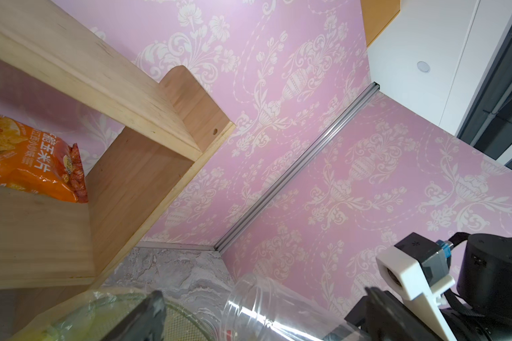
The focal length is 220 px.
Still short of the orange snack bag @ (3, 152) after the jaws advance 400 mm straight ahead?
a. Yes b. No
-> b.
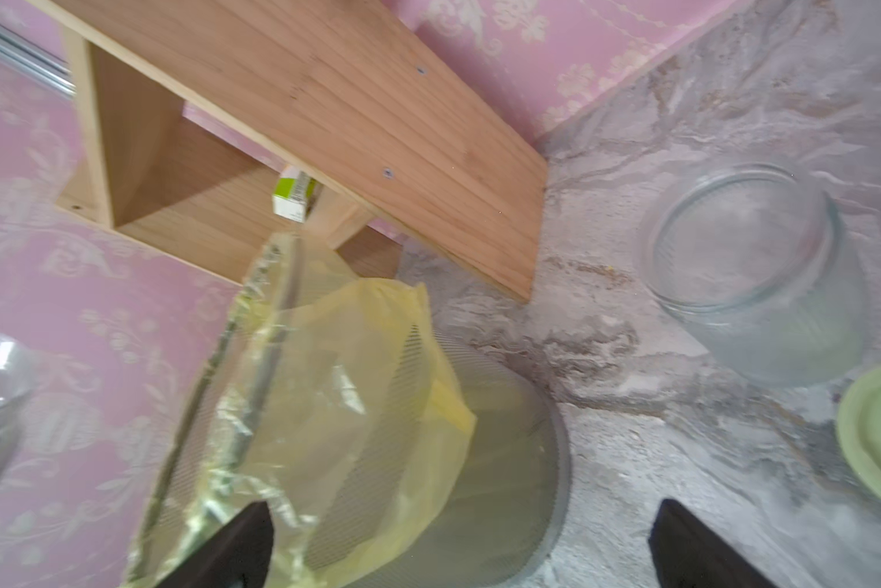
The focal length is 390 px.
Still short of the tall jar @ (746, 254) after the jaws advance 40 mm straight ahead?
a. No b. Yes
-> b.
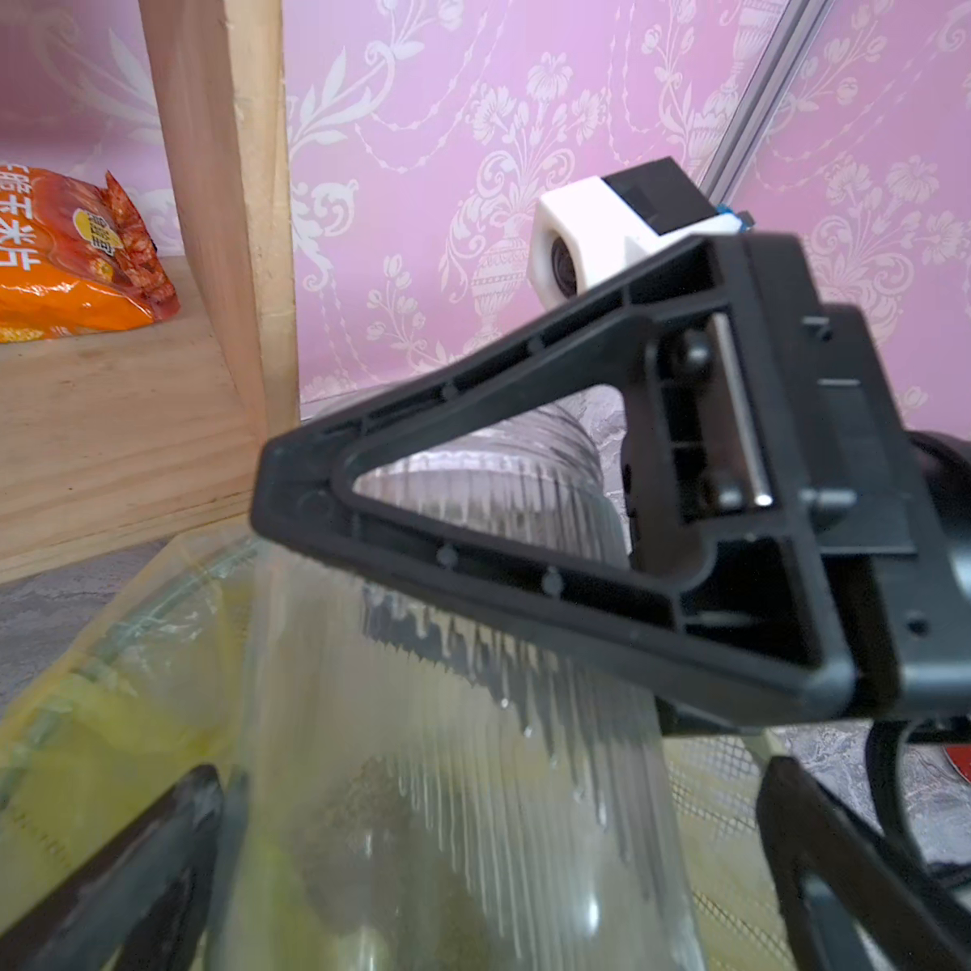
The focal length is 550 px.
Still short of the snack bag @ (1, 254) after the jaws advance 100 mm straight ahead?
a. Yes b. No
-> a.
